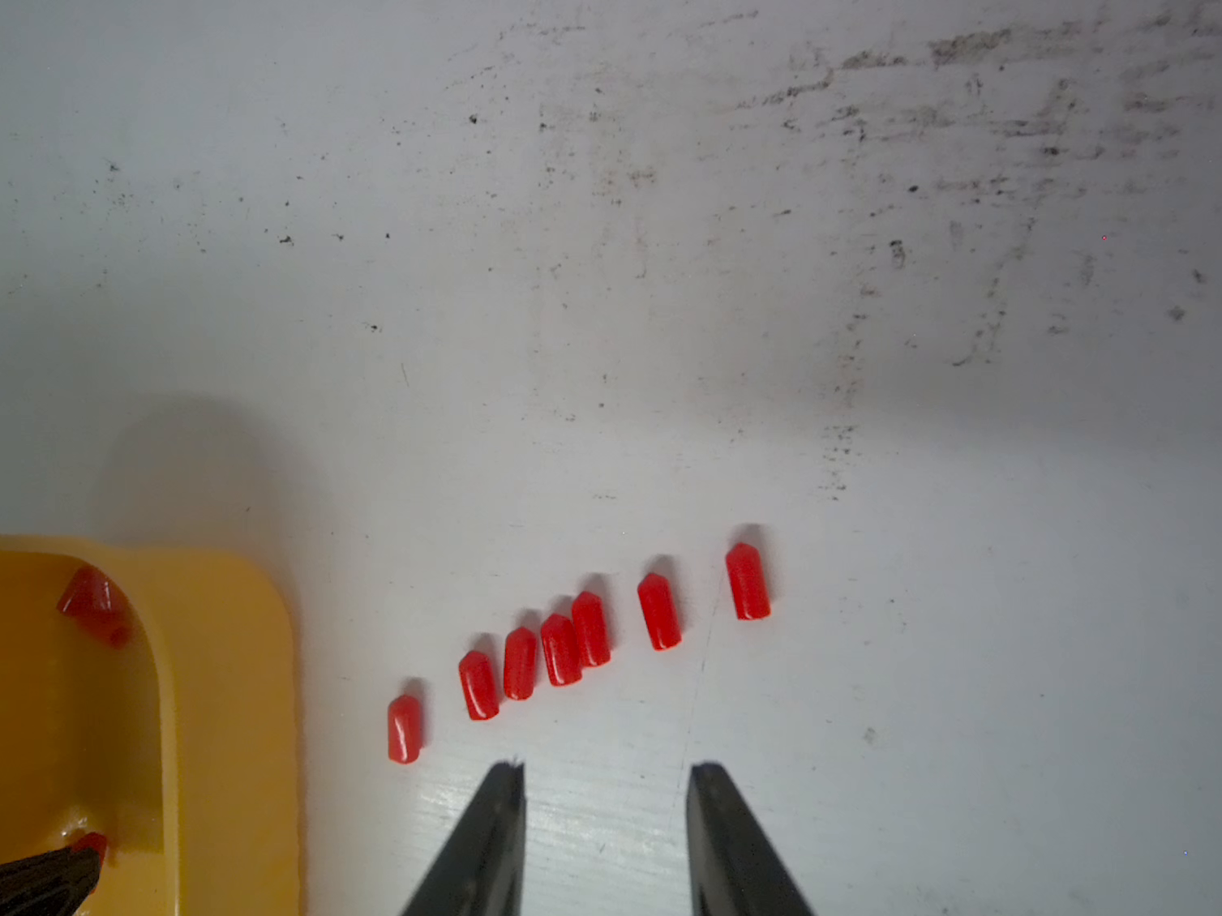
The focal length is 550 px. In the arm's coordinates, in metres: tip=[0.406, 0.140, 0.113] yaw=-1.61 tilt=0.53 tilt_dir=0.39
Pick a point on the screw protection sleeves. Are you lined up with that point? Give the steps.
Screw protection sleeves: pixel (658, 612)
Spot straight below the gripper: (663, 642)
Error right in the picture: about -0.001 m
Error up in the picture: about 0.010 m
Picture right, in the arm's axes = (cos(yaw), sin(yaw)) = (cos(-1.61), sin(-1.61)) = (-0.039, -0.999)
Picture up, in the arm's axes = (-sin(yaw), cos(yaw)) = (0.999, -0.039)
Move = error right * picture right + error up * picture up = -0.001 * (-0.039, -0.999) + 0.010 * (0.999, -0.039) = (0.010, 0.001) m
New position = tip + move = (0.406, 0.140) + (0.010, 0.001) = (0.416, 0.141) m
Distance to move = sqrt(0.010^2 + 0.001^2) = 0.010 m
Lined up (within 0.02 m)? 0.010 < 0.02, so yes
